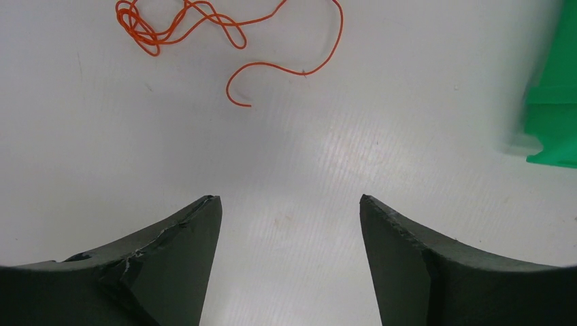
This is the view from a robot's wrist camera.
the green plastic bin at (552,98) left/right of gripper:
right
axial distance tip to the green plastic bin at (552,98):
4.5 inches
